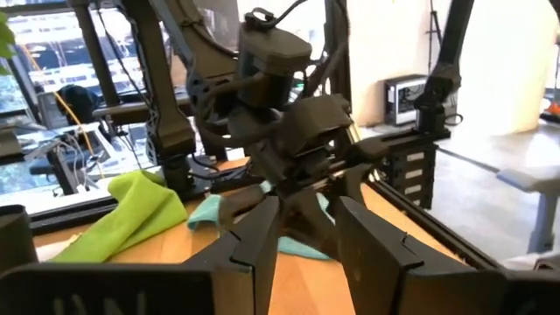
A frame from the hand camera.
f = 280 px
For this image, determine the depth of the surface at <507, 83>. In cm, please. Digits only.
Answer:
248.4
Hey, which is nearer the camera, the surface at <367, 87> or the surface at <320, 130>?
Answer:
surface at <320, 130>
Measure the surface at <428, 64> to the surface at <367, 87>, straight line. In cm, please. Digits only.
Answer:
77.8
